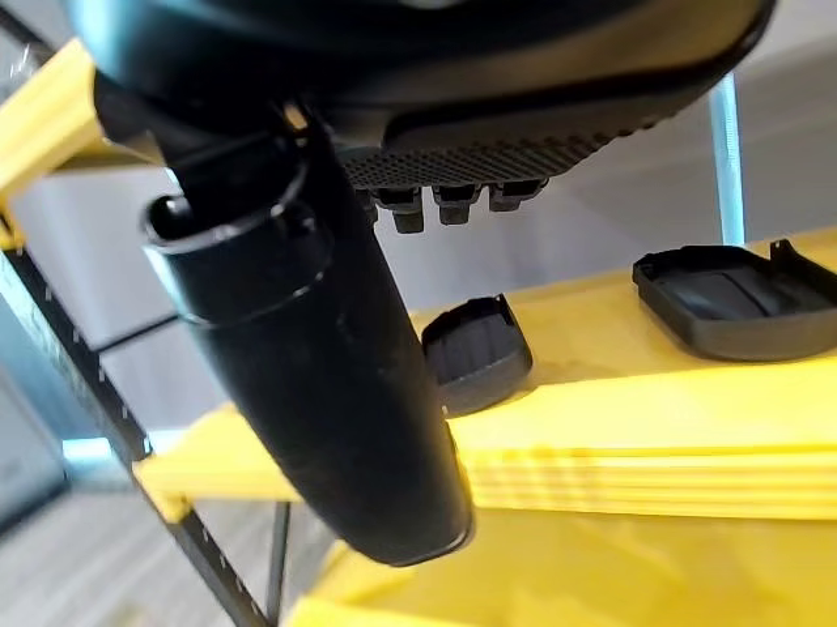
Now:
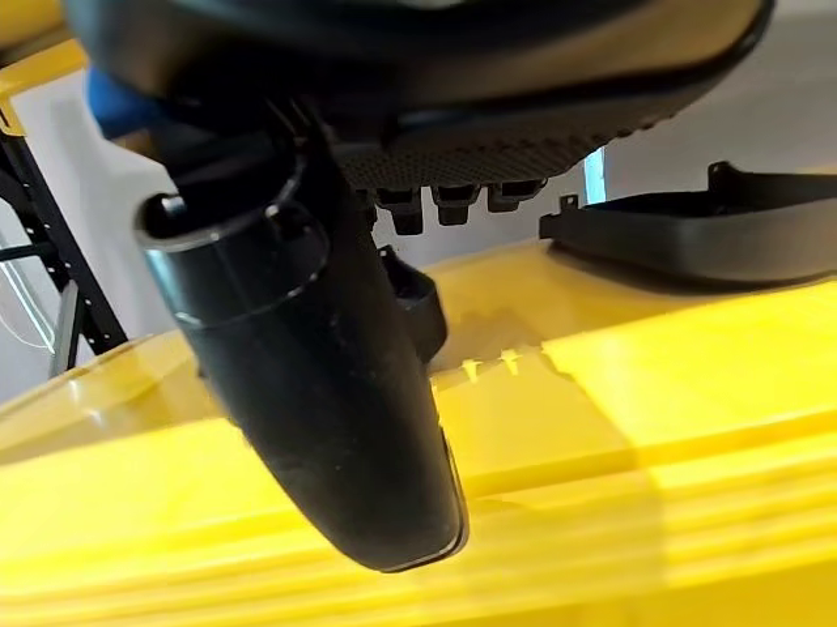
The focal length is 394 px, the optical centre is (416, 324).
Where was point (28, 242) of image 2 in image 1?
hidden
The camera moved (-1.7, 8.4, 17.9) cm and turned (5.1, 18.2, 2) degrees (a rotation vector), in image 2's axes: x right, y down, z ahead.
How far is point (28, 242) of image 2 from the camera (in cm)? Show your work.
Same point in image 1: hidden, so can't triangulate
Depth ~ 58.5 cm
